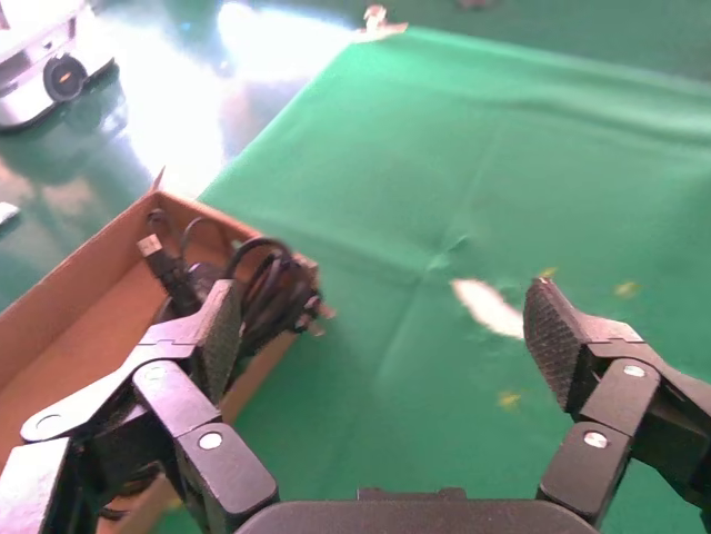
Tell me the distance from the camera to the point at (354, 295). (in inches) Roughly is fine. 16 in.
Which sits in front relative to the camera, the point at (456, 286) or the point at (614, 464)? The point at (614, 464).
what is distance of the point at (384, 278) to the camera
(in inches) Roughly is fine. 17 in.
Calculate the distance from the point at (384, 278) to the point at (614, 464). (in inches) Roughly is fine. 14 in.
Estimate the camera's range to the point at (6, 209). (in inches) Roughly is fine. 66 in.
